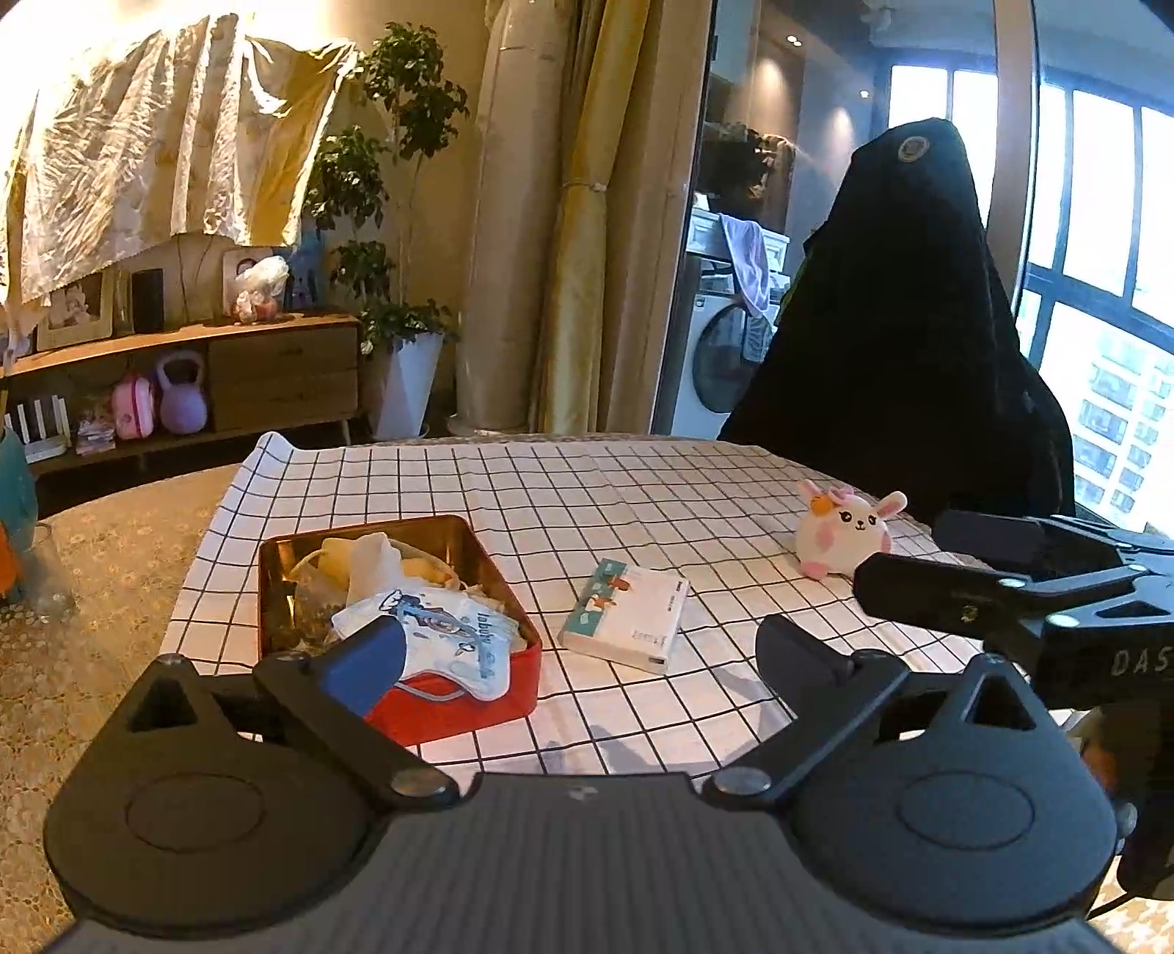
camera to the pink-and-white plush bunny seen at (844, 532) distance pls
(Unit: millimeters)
Its depth is about 525 mm.

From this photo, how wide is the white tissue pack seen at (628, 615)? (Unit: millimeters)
It's about 86 mm across.

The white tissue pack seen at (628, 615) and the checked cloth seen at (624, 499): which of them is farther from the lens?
The checked cloth is more distant.

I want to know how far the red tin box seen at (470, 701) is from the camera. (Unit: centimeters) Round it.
Depth: 32 cm.

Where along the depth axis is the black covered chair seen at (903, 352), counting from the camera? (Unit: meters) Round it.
I'd say 0.83 m.

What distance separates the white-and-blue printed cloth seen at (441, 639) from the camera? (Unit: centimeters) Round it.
Maybe 31 cm.

